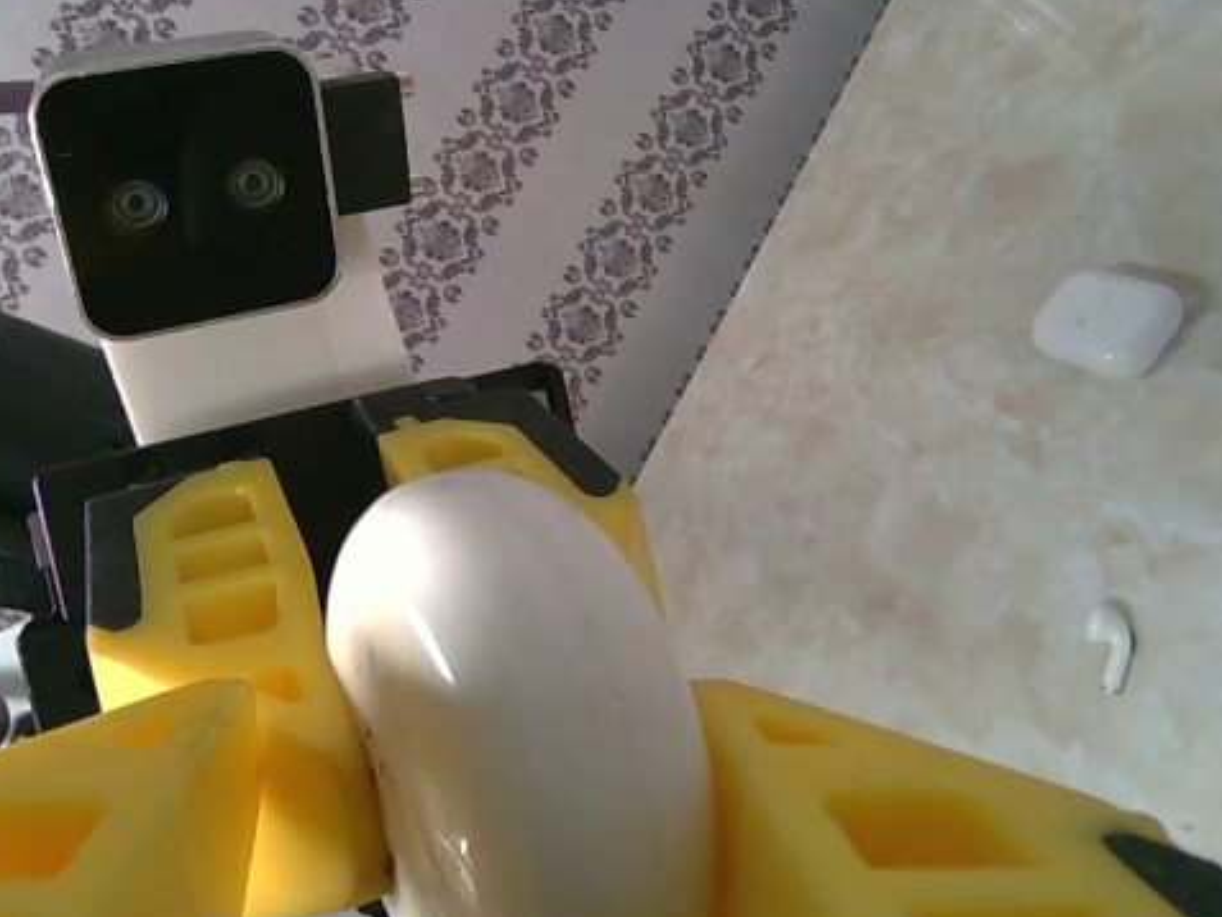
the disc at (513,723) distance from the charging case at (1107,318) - 451 mm.
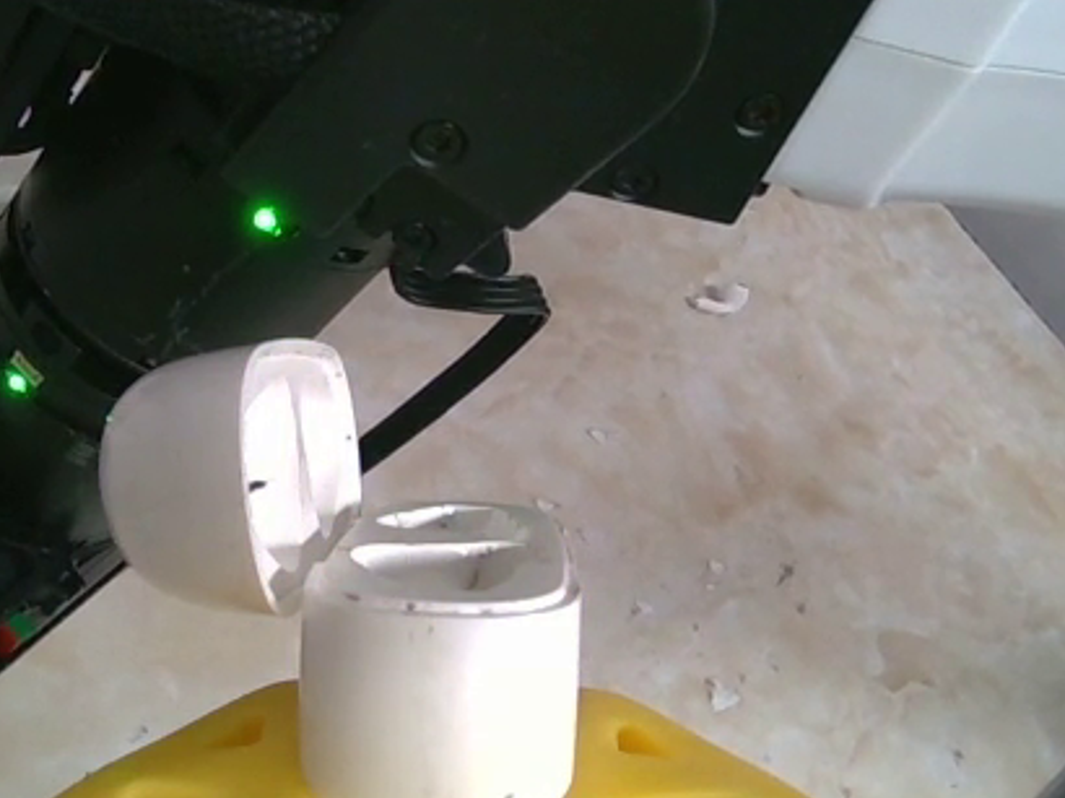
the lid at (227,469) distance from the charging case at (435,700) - 20 mm.
